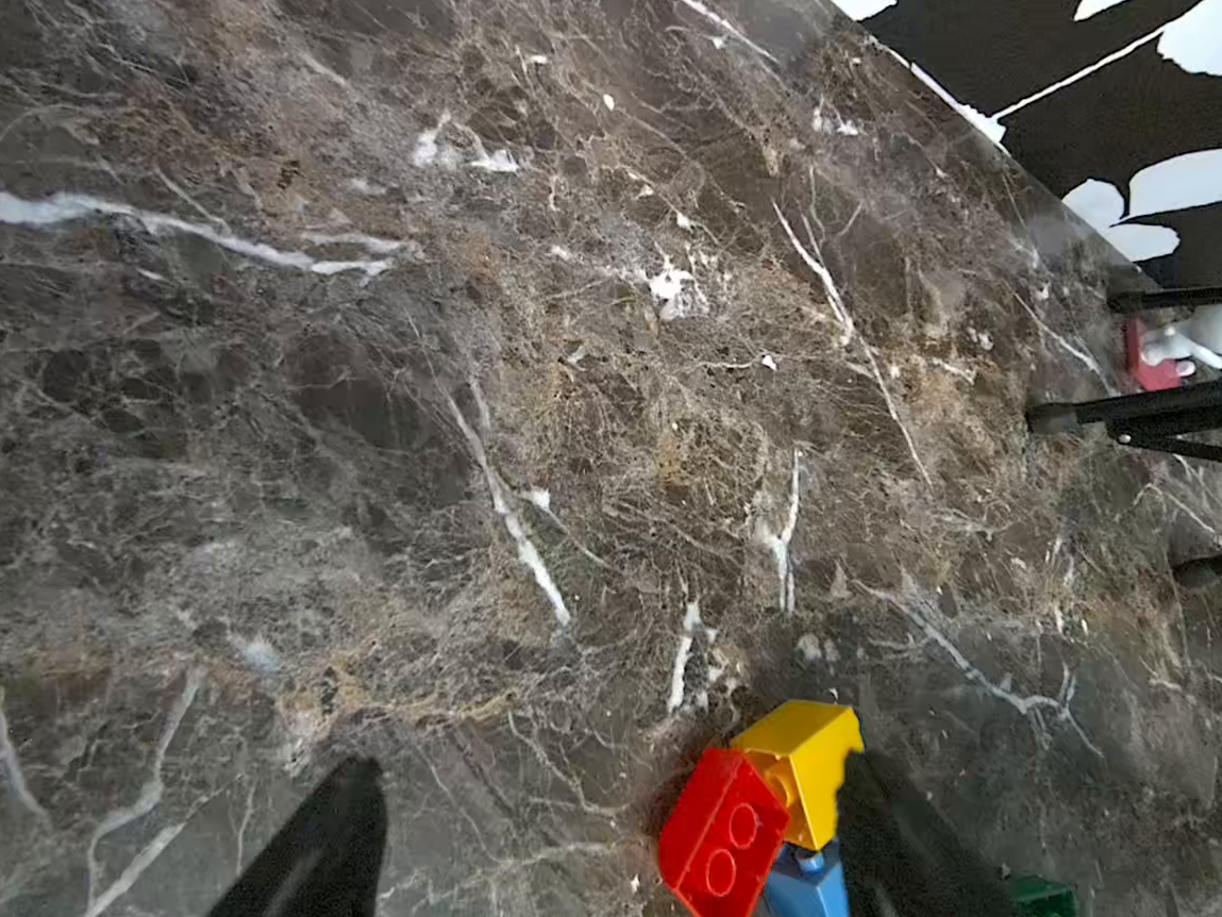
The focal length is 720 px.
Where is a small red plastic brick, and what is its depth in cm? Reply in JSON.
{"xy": [729, 820], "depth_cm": 24.5}
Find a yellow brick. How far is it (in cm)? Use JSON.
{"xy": [800, 740], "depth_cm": 26.0}
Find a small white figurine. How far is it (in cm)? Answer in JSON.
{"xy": [1218, 333], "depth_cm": 52.6}
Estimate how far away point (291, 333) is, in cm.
22.4
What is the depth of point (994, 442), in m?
0.44
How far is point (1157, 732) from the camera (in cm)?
47.1
